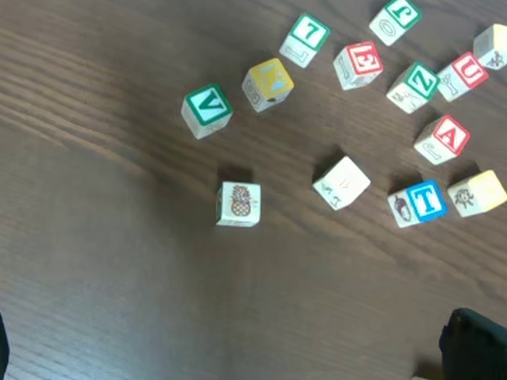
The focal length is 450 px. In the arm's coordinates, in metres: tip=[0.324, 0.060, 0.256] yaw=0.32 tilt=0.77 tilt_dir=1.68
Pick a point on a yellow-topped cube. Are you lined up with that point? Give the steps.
Yellow-topped cube: pixel (268, 85)
Going straight down, the gripper lands at: (149, 319)
Offset right in the image ~ 0.087 m
Offset up in the image ~ 0.189 m
Image right, in the arm's axes = (cos(yaw), sin(yaw)) = (cos(0.32), sin(0.32)) = (0.949, 0.315)
Image up, in the arm's axes = (-sin(yaw), cos(yaw)) = (-0.315, 0.949)
Move = offset right * image right + offset up * image up = 0.087 * (0.949, 0.315) + 0.189 * (-0.315, 0.949) = (0.023, 0.207) m
Target = tip + move = (0.324, 0.060) + (0.023, 0.207) = (0.347, 0.267) m
Length of the move = sqrt(0.023**2 + 0.207**2) = 0.208 m
Lined up (within 0.02 m)? 0.208 >= 0.02, so no
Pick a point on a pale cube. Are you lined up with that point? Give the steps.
Pale cube: pixel (343, 184)
Going straight down, the gripper lands at: (149, 319)
Offset right in the image ~ 0.150 m
Offset up in the image ~ 0.106 m
Image right, in the arm's axes = (cos(yaw), sin(yaw)) = (cos(0.32), sin(0.32)) = (0.949, 0.315)
Image up, in the arm's axes = (-sin(yaw), cos(yaw)) = (-0.315, 0.949)
Move = offset right * image right + offset up * image up = 0.150 * (0.949, 0.315) + 0.106 * (-0.315, 0.949) = (0.109, 0.148) m
Target = tip + move = (0.324, 0.060) + (0.109, 0.148) = (0.433, 0.208) m
Length of the move = sqrt(0.109**2 + 0.148**2) = 0.184 m
Lined up (within 0.02 m)? 0.184 >= 0.02, so no
